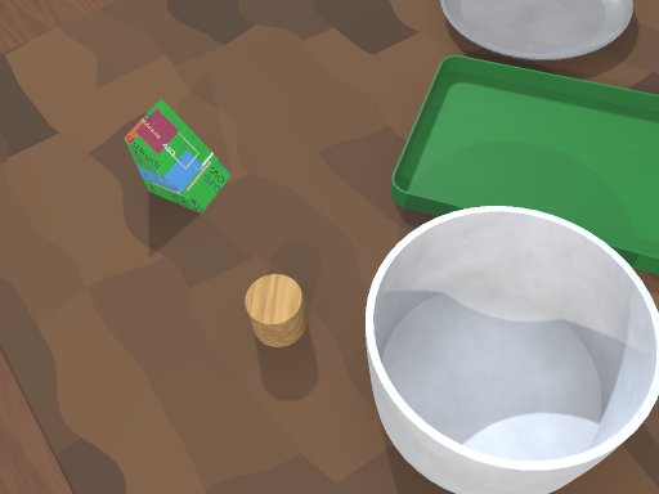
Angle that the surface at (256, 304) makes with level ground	0 degrees
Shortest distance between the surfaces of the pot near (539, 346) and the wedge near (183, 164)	7.6 inches
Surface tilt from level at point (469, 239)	88 degrees
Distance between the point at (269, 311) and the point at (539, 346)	7.7 inches
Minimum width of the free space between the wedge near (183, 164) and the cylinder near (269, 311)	4.3 inches
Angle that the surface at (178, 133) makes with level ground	50 degrees
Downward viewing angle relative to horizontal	56 degrees
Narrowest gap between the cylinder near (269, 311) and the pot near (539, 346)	2.2 inches
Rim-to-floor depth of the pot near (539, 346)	3.6 inches
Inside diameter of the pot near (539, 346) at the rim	6.3 inches
